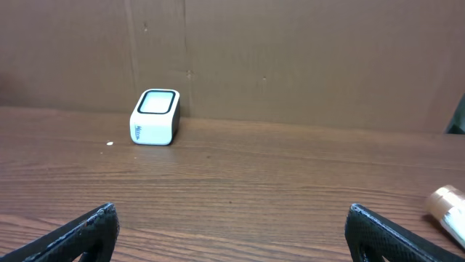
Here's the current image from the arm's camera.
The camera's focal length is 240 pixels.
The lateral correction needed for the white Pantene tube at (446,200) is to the right.
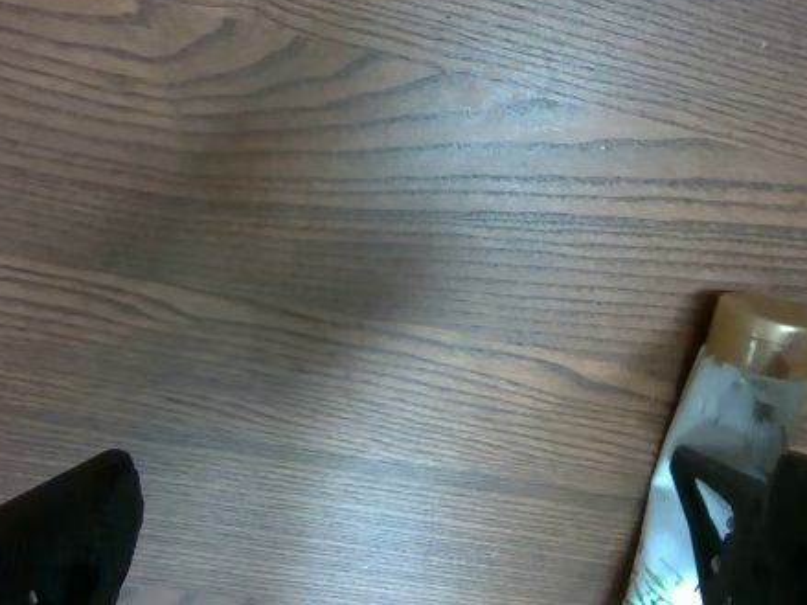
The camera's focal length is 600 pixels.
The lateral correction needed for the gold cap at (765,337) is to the right.
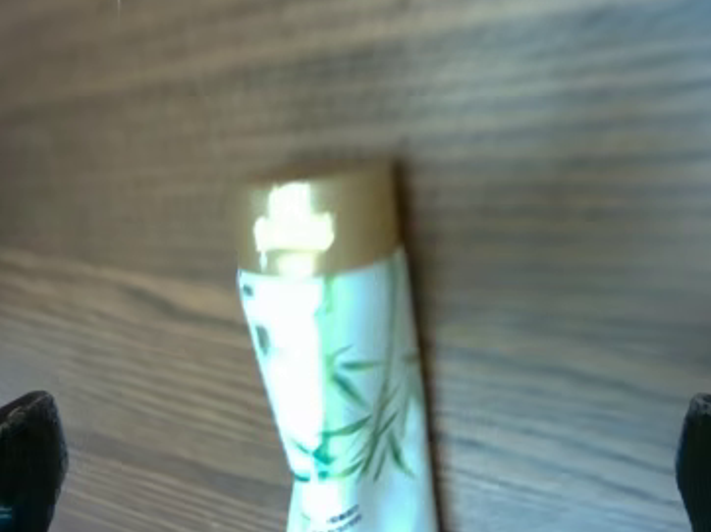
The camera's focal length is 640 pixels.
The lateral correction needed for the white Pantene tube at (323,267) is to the left.
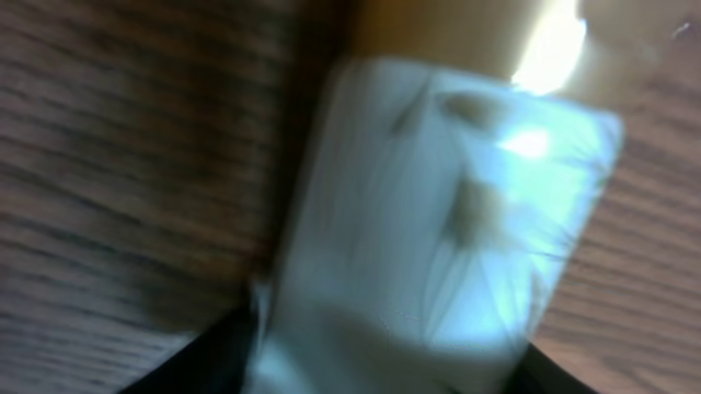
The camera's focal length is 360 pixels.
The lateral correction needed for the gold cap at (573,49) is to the right.
